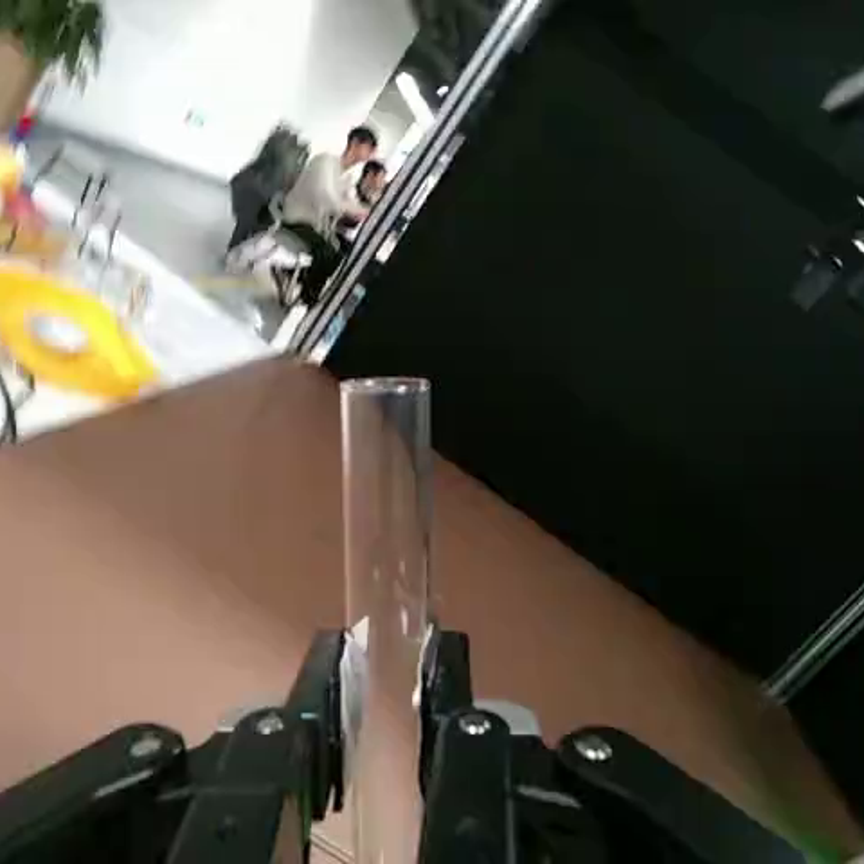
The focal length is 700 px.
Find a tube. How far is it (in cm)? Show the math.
Pixel: (384, 409)
Endpoints: (347, 621), (428, 620)
Span in pixels = √((428 - 347)² + (621 - 620)²) = 81 px
Actual span ≈ 1.6 cm
Distance from the camera = focal length · actual span / span in pixels = 700 · 1.6 / 81 = 13.8 cm
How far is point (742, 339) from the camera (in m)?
1.238
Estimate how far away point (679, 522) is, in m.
1.333
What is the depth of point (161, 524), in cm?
62.7
